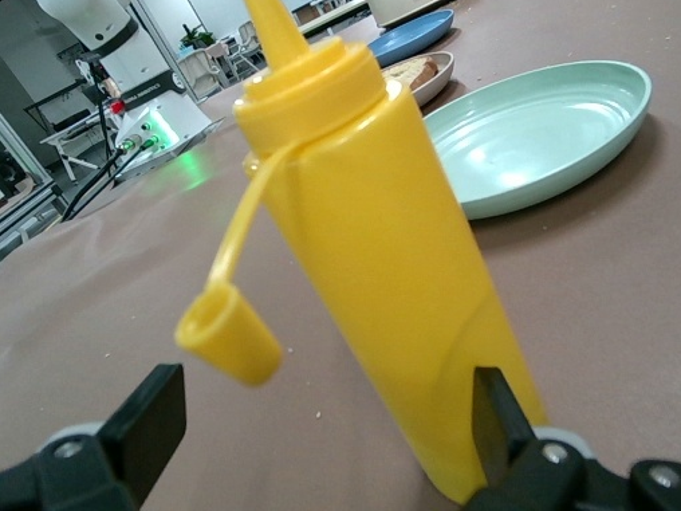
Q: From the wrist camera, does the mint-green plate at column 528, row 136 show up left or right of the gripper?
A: right
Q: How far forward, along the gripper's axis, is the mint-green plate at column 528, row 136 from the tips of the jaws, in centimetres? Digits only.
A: 24
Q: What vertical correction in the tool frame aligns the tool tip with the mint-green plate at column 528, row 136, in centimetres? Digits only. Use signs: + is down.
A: -7
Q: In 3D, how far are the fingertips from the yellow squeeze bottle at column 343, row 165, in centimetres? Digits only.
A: 8
